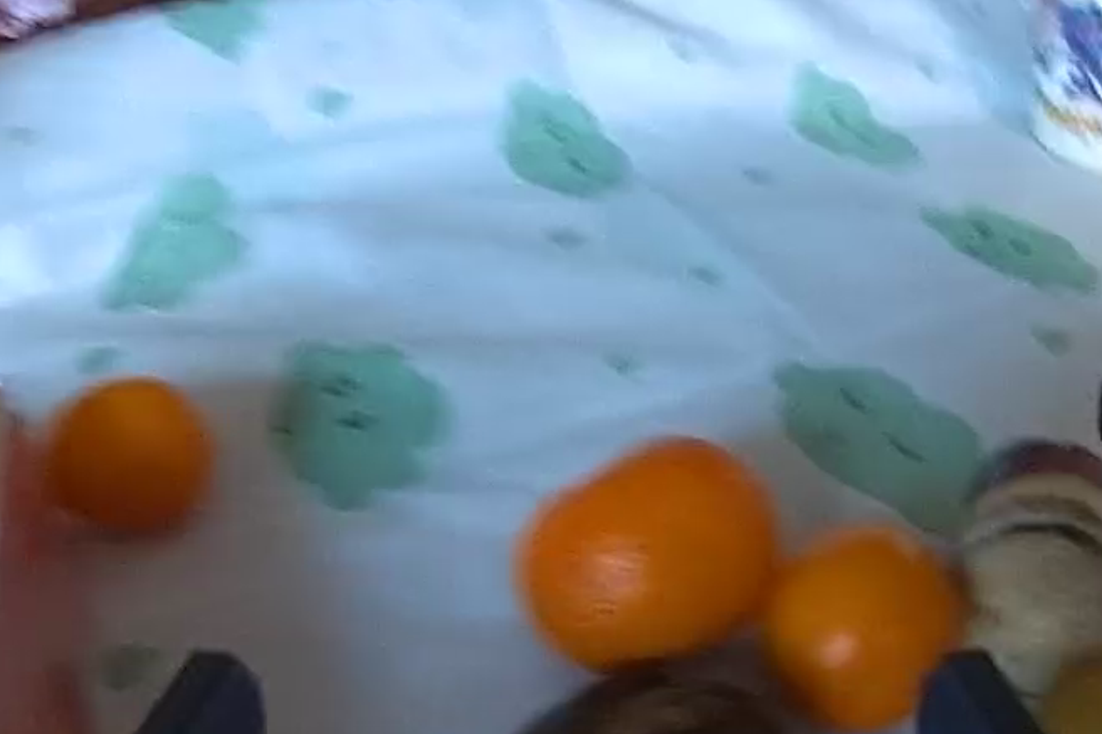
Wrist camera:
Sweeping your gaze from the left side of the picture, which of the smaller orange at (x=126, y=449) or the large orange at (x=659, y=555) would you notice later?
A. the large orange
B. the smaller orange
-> A
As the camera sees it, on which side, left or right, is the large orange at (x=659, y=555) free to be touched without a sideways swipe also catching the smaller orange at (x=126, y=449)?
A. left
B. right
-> B
